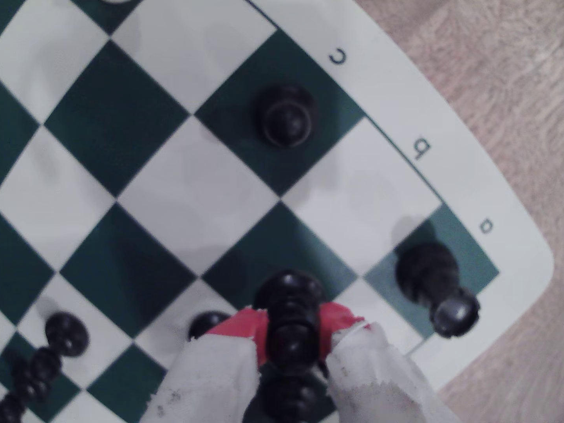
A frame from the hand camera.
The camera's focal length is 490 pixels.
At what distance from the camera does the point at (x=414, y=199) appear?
149 millimetres
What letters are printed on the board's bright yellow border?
The border is white rather than yellow, and the letters a, b and c can be seen on it.
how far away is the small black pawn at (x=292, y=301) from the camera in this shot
118 millimetres
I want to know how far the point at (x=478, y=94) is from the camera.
141 millimetres
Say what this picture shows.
A gripper with red and white fingers is over a green and white chessboard, at a black chess piece, with other black pieces nearby.
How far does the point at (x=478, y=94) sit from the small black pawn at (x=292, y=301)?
89 millimetres
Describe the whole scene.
A chessboard with dark green and white squares is seen from above, with several black pieces standing on it. Two gripper fingers with red tips and worn white coverings reach in from the bottom, around one of the black pieces. The board's white lettered border has a rounded corner, and a pale brownish surface is visible beyond it.
